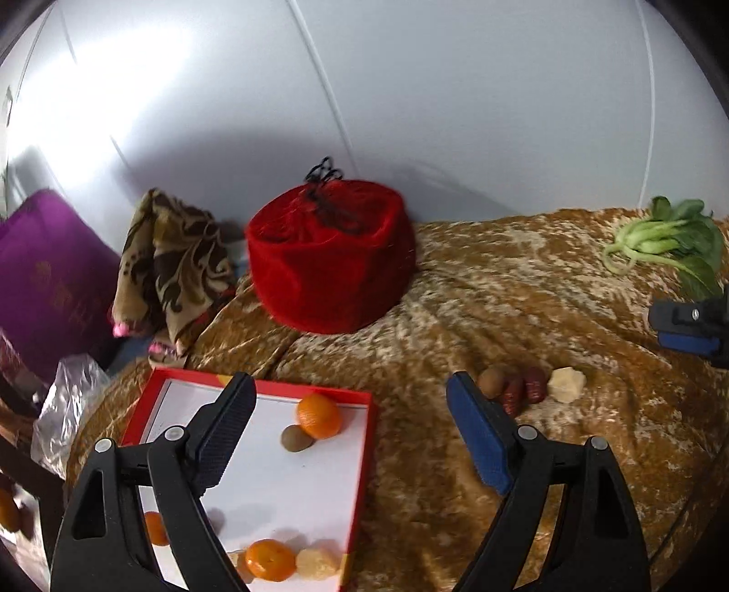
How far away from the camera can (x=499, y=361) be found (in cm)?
19.2

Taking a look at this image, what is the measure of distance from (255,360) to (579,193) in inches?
16.44

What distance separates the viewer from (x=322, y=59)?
206 millimetres

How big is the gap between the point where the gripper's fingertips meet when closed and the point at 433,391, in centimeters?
9.4

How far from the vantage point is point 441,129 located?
242mm

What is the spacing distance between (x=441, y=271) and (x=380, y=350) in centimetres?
10.1

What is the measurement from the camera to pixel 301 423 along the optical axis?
0.594ft

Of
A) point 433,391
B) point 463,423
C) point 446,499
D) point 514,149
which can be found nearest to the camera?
point 463,423

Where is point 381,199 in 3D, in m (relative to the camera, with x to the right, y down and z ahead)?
(0.028, -0.089, 0.242)

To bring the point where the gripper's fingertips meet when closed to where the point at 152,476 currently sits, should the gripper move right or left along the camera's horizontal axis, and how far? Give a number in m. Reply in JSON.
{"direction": "left", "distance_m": 0.051}

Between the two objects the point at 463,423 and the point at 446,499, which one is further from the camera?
the point at 446,499

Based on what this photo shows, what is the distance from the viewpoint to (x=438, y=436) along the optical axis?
0.17 meters

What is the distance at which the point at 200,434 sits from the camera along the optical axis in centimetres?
6.9

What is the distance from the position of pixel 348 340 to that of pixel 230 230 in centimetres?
29.3

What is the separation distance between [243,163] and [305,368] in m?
0.27

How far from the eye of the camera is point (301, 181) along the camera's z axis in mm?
328

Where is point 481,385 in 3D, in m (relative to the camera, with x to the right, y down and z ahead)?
(0.094, 0.062, 0.179)

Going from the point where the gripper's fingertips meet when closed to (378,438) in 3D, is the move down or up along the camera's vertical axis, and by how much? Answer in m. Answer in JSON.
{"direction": "down", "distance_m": 0.065}

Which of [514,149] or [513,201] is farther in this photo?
[513,201]

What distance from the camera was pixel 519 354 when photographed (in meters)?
0.19

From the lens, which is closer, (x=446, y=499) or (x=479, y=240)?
(x=446, y=499)

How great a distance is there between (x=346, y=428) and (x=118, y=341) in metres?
0.43

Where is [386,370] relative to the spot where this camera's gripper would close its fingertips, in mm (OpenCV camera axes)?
(28, 22, 87)

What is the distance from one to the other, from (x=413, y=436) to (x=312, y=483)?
0.08 meters

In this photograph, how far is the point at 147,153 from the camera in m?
0.32

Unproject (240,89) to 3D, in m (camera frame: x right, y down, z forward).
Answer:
(-0.127, -0.241, 0.239)

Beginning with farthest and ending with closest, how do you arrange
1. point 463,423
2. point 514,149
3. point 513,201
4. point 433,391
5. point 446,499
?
point 513,201
point 514,149
point 433,391
point 446,499
point 463,423
